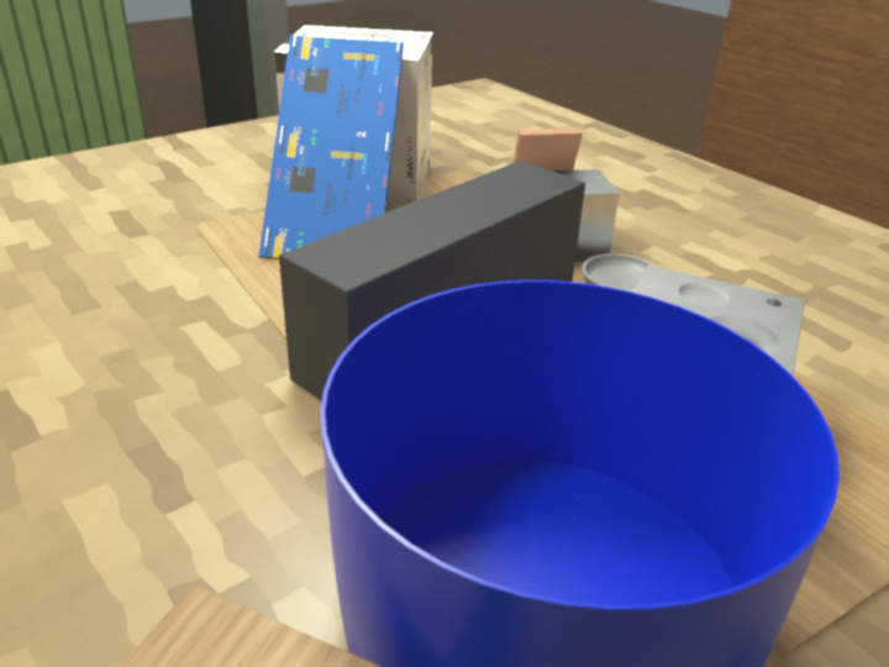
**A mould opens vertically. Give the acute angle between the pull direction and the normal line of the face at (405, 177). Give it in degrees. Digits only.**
90

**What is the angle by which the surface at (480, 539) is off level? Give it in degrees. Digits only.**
0

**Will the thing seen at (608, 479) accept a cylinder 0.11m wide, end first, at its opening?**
yes

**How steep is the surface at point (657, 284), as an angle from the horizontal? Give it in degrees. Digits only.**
0

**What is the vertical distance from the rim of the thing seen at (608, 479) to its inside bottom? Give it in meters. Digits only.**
0.12

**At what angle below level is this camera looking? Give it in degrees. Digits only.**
33

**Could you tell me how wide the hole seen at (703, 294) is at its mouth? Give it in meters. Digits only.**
0.03

